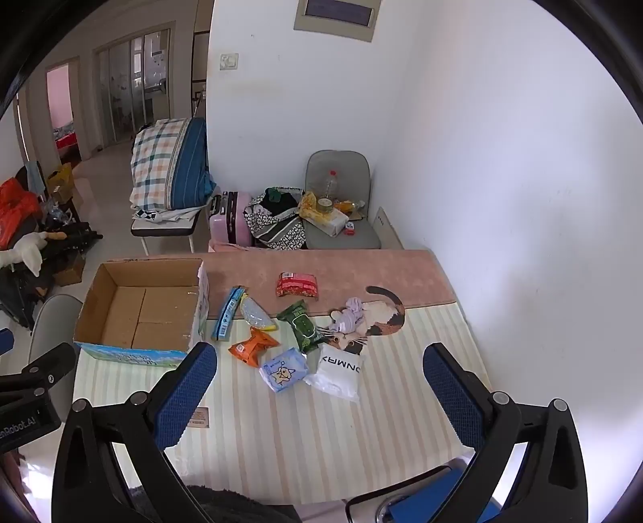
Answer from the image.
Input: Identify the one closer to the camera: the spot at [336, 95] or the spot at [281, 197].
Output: the spot at [336, 95]
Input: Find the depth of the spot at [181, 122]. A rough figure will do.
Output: approx. 111 centimetres
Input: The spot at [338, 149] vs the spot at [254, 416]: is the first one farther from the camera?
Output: yep
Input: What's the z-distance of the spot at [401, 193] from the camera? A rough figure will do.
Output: approx. 111 centimetres
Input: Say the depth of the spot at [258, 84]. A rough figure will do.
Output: approx. 92 centimetres
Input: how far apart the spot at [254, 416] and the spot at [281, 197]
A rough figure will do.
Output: approx. 120 centimetres
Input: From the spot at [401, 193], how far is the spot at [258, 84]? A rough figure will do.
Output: approx. 89 centimetres
